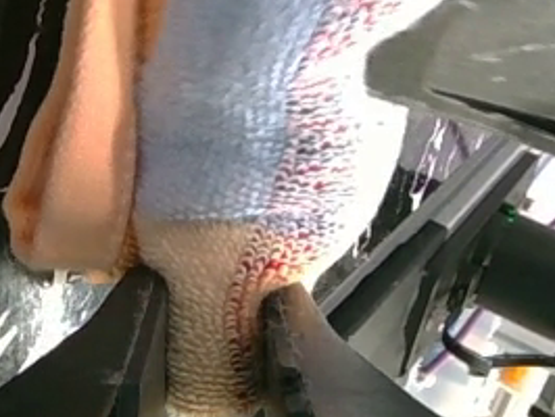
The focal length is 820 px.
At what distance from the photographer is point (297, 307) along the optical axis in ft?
0.38

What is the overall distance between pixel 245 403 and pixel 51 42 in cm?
6.8

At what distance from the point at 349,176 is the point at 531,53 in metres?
0.03

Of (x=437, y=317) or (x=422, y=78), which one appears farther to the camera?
(x=437, y=317)

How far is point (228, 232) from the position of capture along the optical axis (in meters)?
0.13

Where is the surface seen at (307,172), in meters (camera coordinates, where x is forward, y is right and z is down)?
(0.123, 0.004, -0.006)

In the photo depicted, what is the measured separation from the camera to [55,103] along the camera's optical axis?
0.12m

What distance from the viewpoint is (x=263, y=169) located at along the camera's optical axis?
4.82 inches

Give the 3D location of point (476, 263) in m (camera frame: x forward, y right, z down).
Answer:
(0.484, 0.116, 0.032)

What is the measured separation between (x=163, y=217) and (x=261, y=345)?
27 mm

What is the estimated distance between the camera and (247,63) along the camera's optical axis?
0.12 metres

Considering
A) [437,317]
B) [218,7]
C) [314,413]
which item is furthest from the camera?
[437,317]

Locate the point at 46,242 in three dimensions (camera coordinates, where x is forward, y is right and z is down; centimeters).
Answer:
(12.9, -3.7, 0.5)

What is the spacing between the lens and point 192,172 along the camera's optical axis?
0.409ft

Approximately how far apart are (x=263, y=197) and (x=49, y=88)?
0.04m

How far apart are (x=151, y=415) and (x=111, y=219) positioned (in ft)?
0.12

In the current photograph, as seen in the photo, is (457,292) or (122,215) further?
(457,292)

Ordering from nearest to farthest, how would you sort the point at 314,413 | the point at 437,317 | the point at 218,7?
the point at 314,413 → the point at 218,7 → the point at 437,317

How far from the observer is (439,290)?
445mm

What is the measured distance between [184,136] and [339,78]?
25 millimetres

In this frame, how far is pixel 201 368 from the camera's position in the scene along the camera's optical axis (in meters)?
0.14

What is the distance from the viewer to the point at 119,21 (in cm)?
11.9

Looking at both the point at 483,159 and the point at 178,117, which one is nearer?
the point at 178,117
